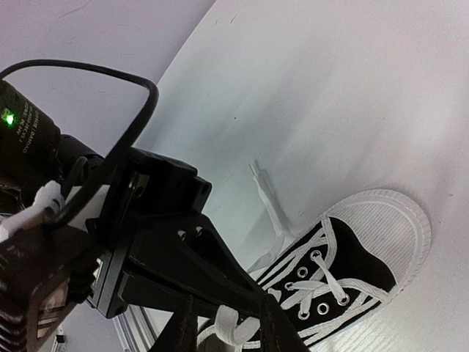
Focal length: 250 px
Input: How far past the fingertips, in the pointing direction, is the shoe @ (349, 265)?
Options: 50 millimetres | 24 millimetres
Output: 50 millimetres
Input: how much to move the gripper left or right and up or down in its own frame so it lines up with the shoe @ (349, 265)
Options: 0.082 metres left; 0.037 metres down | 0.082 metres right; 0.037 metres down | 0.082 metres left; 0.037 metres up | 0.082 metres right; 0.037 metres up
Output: 0.082 metres right; 0.037 metres down
